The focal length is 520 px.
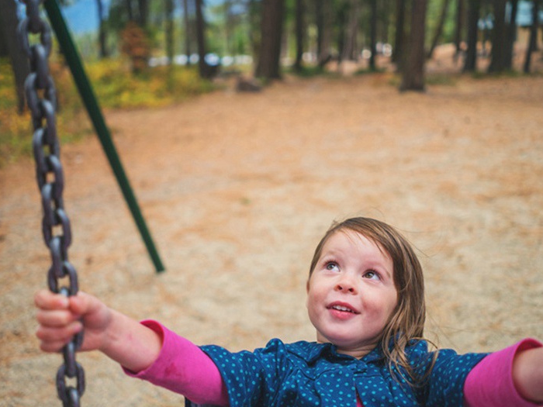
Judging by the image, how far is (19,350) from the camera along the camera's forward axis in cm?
300

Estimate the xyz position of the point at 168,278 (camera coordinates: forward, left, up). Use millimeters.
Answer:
(3954, 786, -575)

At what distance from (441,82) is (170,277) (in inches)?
449

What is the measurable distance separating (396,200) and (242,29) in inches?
2135

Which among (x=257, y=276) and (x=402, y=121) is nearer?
(x=257, y=276)

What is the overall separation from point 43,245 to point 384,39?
30604mm

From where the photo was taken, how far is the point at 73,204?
18.4ft

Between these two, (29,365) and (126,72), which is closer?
(29,365)

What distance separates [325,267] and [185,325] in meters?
1.90

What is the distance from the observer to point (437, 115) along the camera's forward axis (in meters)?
8.74

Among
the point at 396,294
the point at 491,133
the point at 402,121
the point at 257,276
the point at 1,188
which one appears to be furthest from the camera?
the point at 402,121

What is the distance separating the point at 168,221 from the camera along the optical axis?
16.7ft

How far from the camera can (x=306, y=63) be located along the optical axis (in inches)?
1071

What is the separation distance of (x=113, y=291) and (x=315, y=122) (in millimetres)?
6066

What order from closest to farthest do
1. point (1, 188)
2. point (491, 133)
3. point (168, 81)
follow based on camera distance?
point (1, 188)
point (491, 133)
point (168, 81)

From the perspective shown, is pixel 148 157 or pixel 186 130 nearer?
pixel 148 157

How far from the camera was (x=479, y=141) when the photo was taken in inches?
271

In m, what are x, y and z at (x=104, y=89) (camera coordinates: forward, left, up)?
(12.67, 4.13, 2.82)

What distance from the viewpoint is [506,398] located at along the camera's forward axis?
3.98 feet

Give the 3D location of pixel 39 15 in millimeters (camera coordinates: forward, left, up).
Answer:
(1016, 464, 375)

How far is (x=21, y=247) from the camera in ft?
14.8

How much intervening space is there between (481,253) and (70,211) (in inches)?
156

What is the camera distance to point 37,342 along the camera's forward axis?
3047mm
